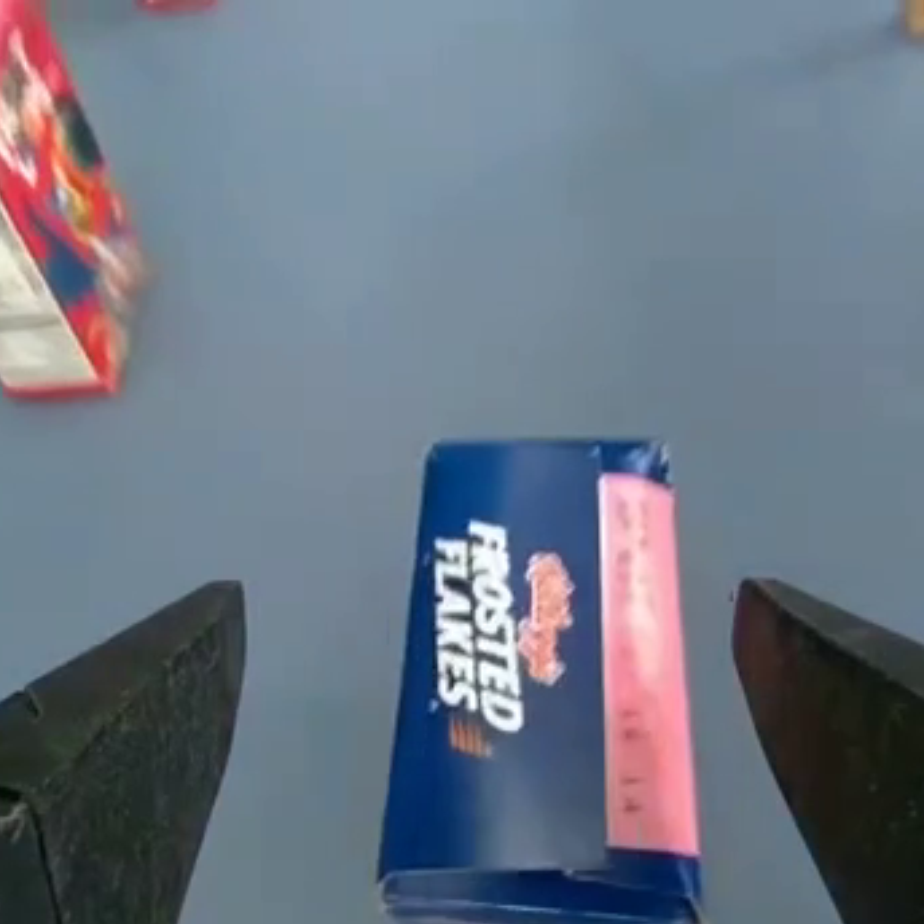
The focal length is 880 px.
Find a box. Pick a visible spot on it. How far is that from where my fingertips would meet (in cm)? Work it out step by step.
Where the fingertips would meet: pixel (510, 629), depth ≈ 10.9 cm
Box: pixel (543, 842), depth ≈ 11.0 cm
Forward = object depth − fingertip depth = 11.0 − 10.9 = 0.1 cm
Right of the fingertips ≈ 0.4 cm
Down from the fingertips ≈ 2.7 cm
Distance = √(forward² + right² + down²) = √(0.1² + 0.4² + 2.7²) = 2.7 cm
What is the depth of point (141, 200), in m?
0.39
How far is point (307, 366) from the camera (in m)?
0.32
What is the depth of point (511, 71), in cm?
40.4
